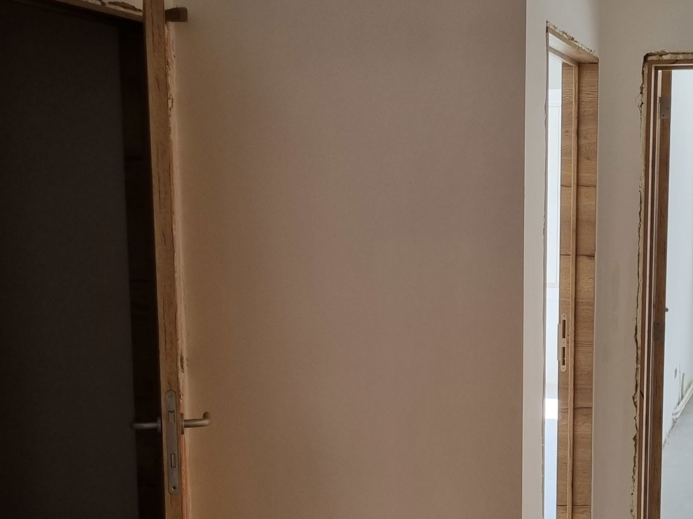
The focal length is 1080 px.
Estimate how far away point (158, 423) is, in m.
2.498
